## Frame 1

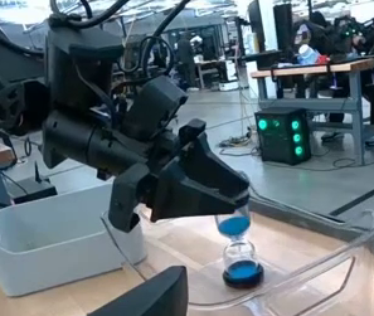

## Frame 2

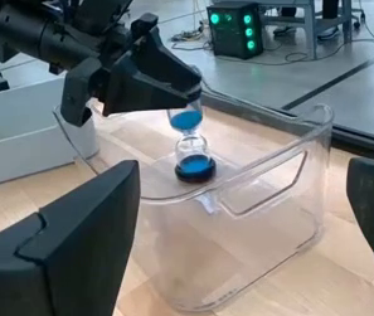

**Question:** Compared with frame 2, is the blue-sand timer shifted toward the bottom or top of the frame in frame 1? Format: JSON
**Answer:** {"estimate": "bottom"}

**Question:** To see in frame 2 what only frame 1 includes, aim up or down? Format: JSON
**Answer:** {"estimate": "up"}

